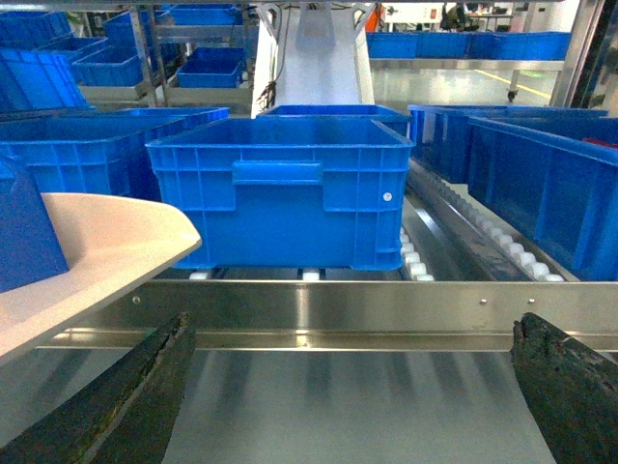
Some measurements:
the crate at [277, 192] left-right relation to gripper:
Left.
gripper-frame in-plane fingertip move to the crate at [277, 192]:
Left by 2 inches, then down by 5 inches.
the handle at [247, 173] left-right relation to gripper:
Left.
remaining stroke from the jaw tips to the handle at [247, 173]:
14 inches.
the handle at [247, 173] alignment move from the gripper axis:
Left by 4 inches, then down by 3 inches.
